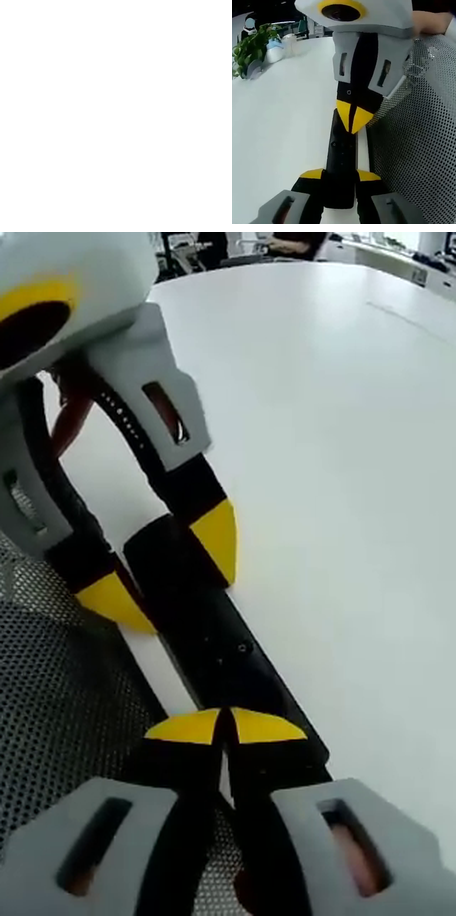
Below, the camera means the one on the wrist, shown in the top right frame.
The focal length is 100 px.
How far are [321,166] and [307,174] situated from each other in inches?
1.64

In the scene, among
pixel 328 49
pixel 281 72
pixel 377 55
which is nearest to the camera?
pixel 377 55

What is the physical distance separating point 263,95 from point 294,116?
0.540 ft

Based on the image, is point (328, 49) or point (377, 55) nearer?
point (377, 55)

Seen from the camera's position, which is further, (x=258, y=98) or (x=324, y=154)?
(x=258, y=98)

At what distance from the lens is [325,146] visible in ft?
0.47

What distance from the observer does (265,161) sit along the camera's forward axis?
0.379 feet

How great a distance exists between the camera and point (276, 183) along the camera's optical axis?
9.6cm

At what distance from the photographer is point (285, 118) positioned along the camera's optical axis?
173 mm

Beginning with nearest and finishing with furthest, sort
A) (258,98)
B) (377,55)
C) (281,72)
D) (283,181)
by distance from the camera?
(377,55) → (283,181) → (258,98) → (281,72)

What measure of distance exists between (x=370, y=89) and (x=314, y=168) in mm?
126

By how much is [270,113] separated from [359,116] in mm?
195

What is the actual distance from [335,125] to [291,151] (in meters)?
0.09

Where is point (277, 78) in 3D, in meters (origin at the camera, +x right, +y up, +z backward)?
(-0.228, 0.122, -0.278)

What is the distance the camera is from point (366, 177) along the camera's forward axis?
82 millimetres

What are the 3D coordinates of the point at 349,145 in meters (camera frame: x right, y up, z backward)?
(0.008, -0.045, -0.130)

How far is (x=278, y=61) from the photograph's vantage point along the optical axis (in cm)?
39.9

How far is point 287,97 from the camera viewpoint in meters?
0.21

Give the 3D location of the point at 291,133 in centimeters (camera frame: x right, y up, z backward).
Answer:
(-9.2, -3.6, -15.4)

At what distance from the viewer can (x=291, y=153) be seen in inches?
5.19

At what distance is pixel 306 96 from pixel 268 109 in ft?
0.33

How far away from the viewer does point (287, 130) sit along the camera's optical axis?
0.516ft

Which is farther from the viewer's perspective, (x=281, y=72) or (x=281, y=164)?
(x=281, y=72)
